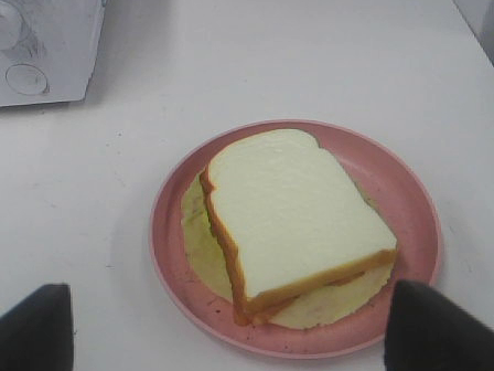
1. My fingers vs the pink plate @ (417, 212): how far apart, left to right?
right 146 mm
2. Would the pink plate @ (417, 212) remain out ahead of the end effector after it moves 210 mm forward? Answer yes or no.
yes
